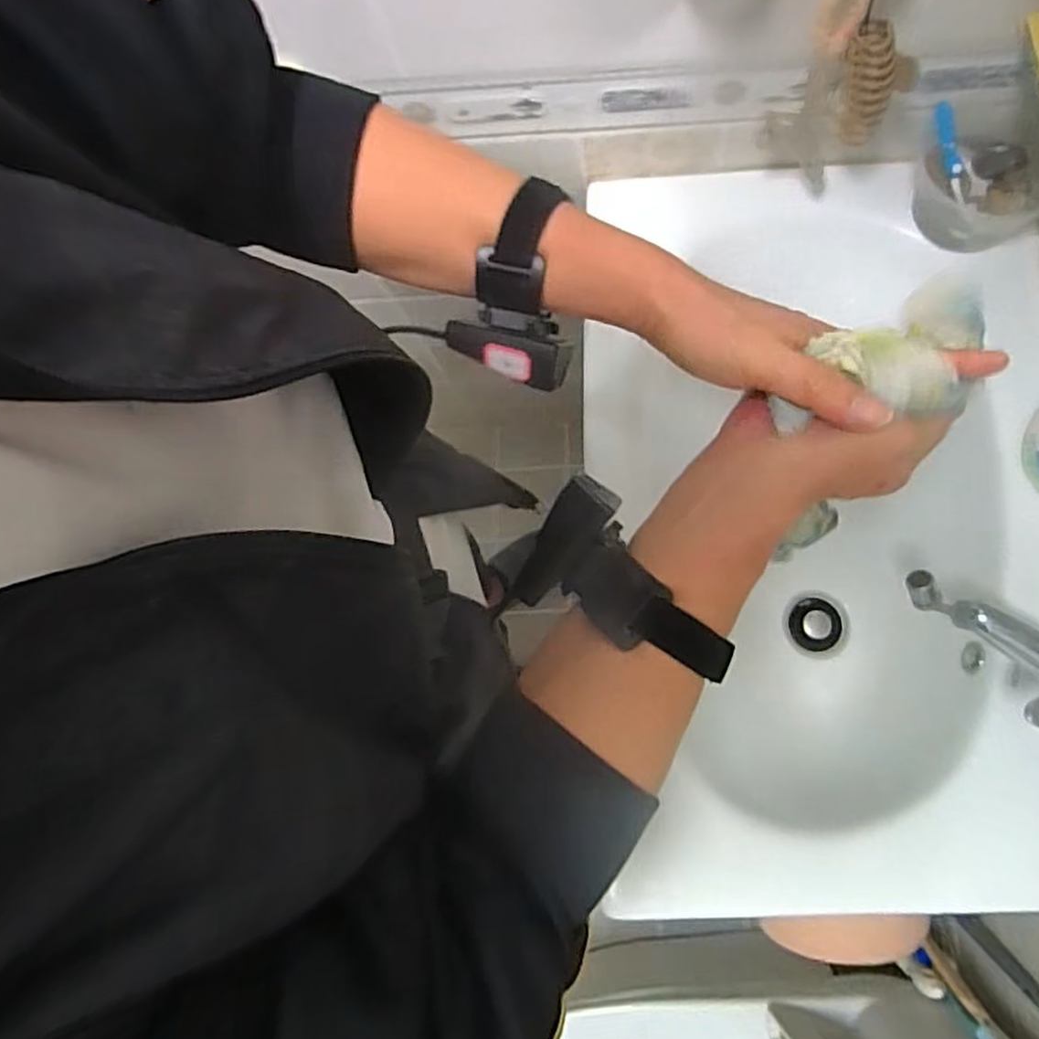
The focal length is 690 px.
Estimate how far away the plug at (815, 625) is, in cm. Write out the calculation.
Endpoints: (786, 626), (844, 626)
Real span ~ 6.4 cm
Apparent span = 844 - 786 = 58 px
Distance from the camera = focal length * real span / apparent span = 690 * 6.4 / 58 = 76.1 cm
